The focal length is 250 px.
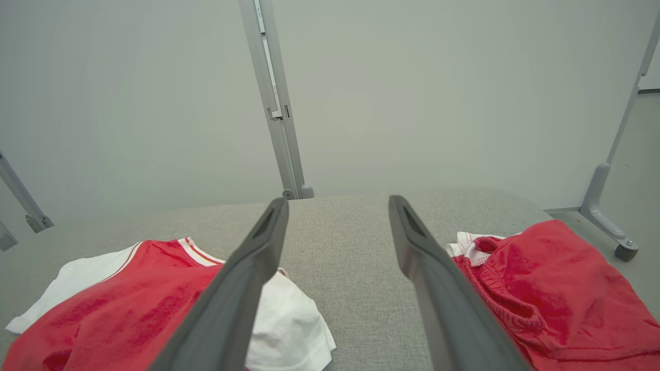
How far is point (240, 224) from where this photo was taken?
45.0cm

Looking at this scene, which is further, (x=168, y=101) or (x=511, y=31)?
(x=168, y=101)

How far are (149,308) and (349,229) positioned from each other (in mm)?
264

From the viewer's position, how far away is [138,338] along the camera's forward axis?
0.218 metres

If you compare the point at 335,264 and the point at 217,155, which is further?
the point at 217,155

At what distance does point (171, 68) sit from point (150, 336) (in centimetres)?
70.4

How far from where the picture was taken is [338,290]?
0.976ft

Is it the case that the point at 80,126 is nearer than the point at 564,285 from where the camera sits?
No

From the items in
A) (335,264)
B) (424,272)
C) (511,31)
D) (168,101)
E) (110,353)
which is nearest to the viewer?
(424,272)

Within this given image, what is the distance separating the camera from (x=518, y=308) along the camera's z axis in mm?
222

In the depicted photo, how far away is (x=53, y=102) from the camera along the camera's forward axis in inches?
28.74

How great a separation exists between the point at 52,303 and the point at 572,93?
1.168m

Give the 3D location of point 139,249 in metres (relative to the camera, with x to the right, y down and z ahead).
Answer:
(-0.289, 0.097, 0.382)

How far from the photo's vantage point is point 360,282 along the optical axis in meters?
0.304

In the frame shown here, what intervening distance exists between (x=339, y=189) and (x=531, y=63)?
627mm

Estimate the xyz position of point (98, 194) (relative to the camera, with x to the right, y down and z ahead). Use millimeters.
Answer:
(-816, 31, 878)

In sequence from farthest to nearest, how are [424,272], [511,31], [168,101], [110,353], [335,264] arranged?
1. [168,101]
2. [511,31]
3. [335,264]
4. [110,353]
5. [424,272]

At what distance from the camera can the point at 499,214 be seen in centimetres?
40.0

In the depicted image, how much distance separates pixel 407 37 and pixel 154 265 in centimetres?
71.6

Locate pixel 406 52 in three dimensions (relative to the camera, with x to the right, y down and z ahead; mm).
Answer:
(200, -343, 650)

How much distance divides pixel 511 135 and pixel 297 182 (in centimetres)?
66.0

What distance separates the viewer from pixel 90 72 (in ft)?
2.263

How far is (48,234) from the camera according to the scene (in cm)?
52.1
